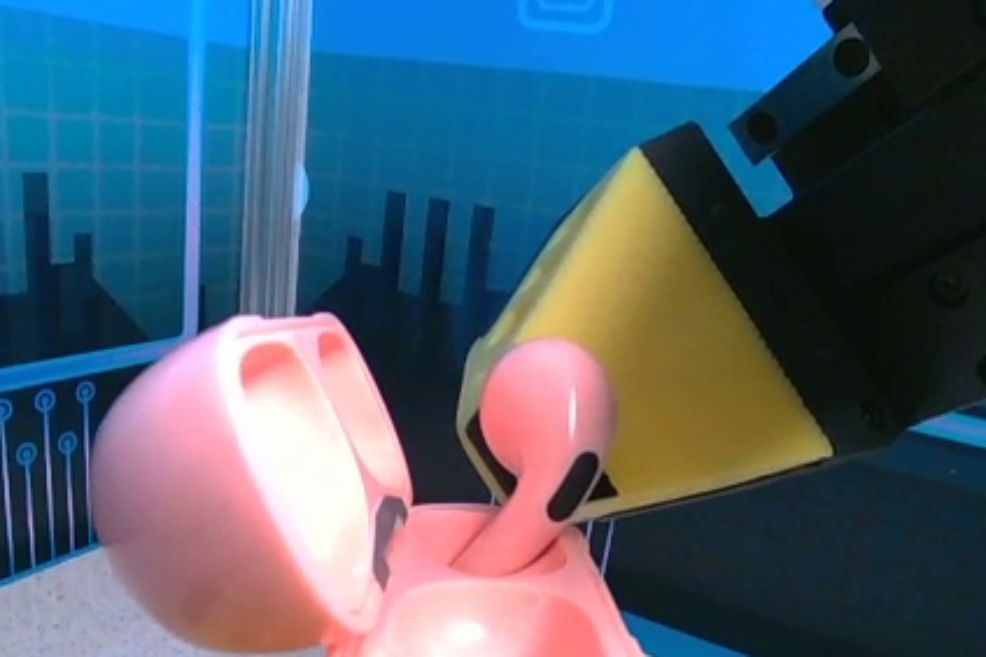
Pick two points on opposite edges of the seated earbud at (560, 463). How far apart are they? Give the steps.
Physical size ≈ 1.4 cm
Endpoints: (493, 453), (601, 470)
Apparent size = √((601 − 493)² + (470 − 453)²) = 109 px
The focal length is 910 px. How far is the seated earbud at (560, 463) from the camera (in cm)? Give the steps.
Depth = focal length × physical size / apparent size = 910 × 1.4 / 109 = 11.7 cm
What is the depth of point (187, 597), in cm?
7.5
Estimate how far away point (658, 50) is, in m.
0.643
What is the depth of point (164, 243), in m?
0.756
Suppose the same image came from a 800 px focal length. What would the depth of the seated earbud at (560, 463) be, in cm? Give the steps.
Depth = focal length × physical size / apparent size = 800 × 1.4 / 109 = 10.3 cm
